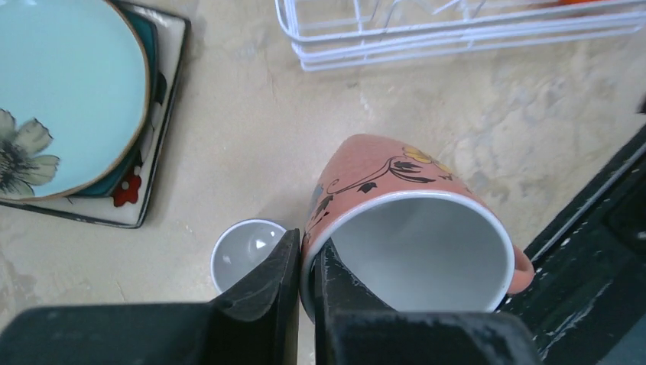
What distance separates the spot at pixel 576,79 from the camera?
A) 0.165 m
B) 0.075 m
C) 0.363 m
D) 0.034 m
C) 0.363 m
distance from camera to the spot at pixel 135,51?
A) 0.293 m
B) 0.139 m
A) 0.293 m
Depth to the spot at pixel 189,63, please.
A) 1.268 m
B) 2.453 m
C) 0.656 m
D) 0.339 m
D) 0.339 m
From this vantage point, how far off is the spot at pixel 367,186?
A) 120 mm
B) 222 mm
A) 120 mm
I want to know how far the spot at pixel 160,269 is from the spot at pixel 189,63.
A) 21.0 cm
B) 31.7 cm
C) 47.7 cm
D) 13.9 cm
A) 21.0 cm
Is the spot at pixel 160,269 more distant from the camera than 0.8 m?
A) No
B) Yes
A) No
